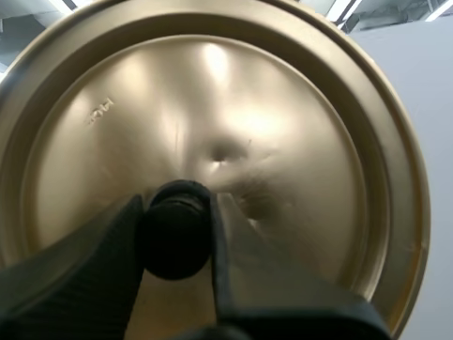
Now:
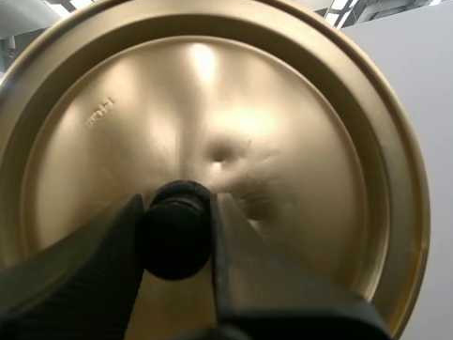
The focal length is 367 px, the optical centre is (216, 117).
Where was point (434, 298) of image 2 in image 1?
[415, 321]
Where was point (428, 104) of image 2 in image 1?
[422, 120]
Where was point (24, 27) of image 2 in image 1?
[13, 11]
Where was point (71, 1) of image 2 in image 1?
out of view
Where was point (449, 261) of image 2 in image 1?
[433, 284]
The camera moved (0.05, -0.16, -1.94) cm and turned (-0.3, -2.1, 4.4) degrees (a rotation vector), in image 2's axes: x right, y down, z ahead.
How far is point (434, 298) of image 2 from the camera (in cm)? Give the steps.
Match in image 1: (415, 321)
Lens distortion: small
Without the rotation = (415, 321) rotated by (0.3, 2.1, -4.4) degrees = (448, 306)
Disparity in x = 448 - 434 = 14 px
Pixels from centre = 448 - 216 = 232 px
Depth = (focal length * move right - pixels from centre * move ahead) / disparity = (367 * 0.05 - 232 * (-1.94)) / 14 = (18.35 - (-450.08)) / 14 = 468.43 / 14 = 33.5 cm
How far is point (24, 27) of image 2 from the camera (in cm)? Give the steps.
Match in image 1: (13, 11)
Lens distortion: small
Without the rotation = (13, 11) rotated by (0.3, 2.1, -4.4) degrees = (23, 26)
Disparity in x = 23 - 24 = -1 px, too small to triangulate
Depth by eye ~ 253.9 cm
